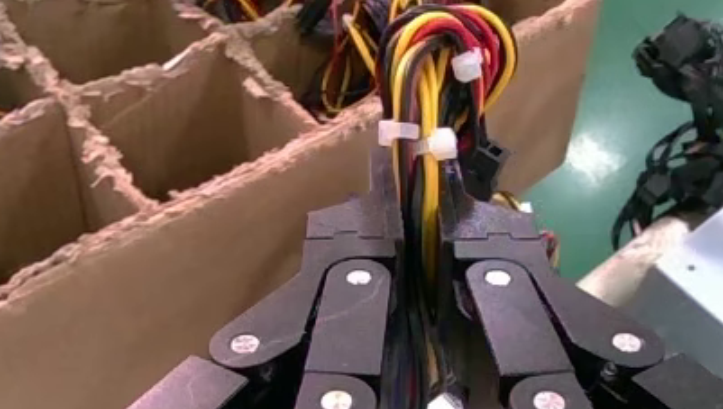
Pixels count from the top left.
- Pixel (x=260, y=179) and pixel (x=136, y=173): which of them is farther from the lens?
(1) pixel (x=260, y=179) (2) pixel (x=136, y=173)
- (2) pixel (x=136, y=173)
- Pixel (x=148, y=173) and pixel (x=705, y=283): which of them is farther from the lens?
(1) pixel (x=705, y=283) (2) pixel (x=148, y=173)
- (2) pixel (x=148, y=173)
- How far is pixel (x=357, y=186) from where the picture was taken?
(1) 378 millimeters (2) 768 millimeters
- (1) 378 millimeters
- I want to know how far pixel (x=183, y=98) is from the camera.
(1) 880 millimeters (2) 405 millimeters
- (2) 405 millimeters
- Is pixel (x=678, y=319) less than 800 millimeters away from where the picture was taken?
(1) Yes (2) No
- (1) Yes
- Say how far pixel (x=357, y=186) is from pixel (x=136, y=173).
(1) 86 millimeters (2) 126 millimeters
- (2) 126 millimeters
